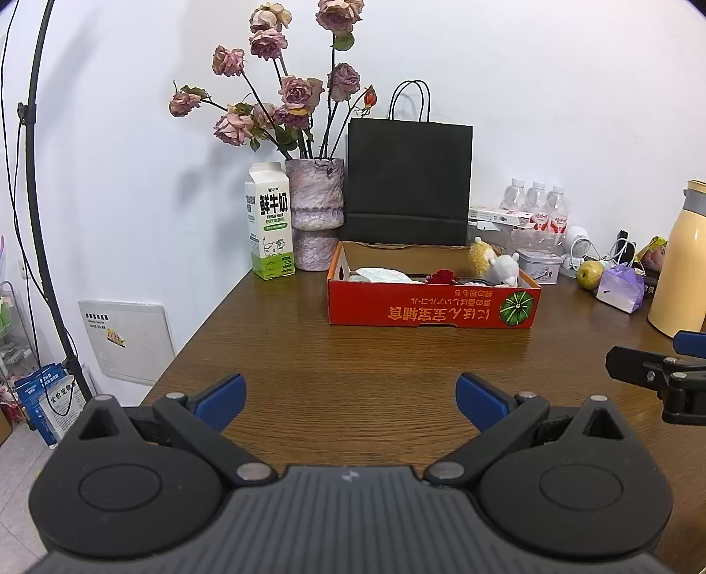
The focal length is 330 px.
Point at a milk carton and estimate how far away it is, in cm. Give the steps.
Position in the image: (269, 220)
Endpoints: (265, 163), (273, 278)
Size in the image = sqrt((273 - 265)^2 + (278 - 163)^2) = 115 px
Real size: about 23.5 cm
Distance = focal length * real size / size in the image = 330 * 23.5 / 115 = 67.4 cm
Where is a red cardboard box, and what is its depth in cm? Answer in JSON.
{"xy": [434, 303], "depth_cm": 46.2}
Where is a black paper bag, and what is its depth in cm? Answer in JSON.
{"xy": [408, 180], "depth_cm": 62.7}
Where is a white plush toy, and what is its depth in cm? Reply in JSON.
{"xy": [504, 268], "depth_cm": 48.8}
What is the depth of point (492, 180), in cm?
71.5
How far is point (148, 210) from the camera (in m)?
0.775
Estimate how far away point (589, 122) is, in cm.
62.1
